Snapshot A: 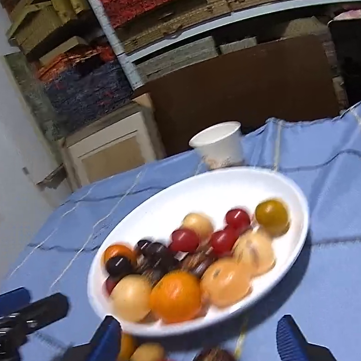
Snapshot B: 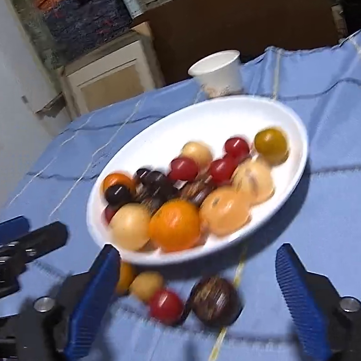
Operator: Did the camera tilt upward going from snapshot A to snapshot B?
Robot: No.
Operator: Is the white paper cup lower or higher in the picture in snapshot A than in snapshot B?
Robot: Lower.
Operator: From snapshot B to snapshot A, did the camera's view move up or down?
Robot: Up.
